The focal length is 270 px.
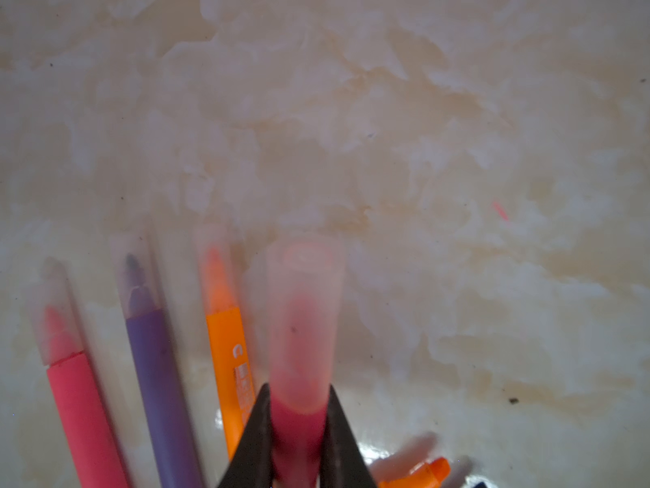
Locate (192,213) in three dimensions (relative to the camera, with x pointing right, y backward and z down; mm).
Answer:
(-64, -124, -13)

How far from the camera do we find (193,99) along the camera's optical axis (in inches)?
4.90

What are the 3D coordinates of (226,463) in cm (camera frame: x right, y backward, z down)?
(-4.6, -12.2, 9.5)

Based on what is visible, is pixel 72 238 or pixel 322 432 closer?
pixel 322 432

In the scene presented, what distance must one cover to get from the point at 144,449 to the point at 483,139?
20.3 centimetres

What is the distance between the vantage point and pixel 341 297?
12.3cm

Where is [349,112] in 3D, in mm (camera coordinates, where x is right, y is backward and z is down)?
(10, -124, -55)

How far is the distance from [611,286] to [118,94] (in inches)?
9.12

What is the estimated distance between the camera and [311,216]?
12.3 cm

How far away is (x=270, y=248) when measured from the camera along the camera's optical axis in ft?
0.398

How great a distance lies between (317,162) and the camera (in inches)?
4.86

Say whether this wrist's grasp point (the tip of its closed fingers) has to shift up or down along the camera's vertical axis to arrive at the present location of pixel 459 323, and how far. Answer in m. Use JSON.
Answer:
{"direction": "up", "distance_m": 0.019}

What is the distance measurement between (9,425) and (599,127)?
0.302 metres

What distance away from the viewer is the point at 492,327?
12.2 centimetres

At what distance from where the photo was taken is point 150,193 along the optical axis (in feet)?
0.407

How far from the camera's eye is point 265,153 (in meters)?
0.124

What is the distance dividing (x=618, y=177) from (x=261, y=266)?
0.488 feet

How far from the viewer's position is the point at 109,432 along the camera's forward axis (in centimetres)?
11.8

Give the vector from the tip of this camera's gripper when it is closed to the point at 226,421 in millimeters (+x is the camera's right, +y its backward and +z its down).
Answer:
(-30, -16, 18)

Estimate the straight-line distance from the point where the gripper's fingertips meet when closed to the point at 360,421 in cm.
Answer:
4.5

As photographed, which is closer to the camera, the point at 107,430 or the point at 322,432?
the point at 322,432

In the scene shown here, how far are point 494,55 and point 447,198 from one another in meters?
0.059

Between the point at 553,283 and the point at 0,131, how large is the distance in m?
0.272

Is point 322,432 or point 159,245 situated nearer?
point 322,432

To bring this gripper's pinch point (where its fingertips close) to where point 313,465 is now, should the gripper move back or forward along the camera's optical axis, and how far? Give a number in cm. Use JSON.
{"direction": "back", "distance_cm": 3.0}
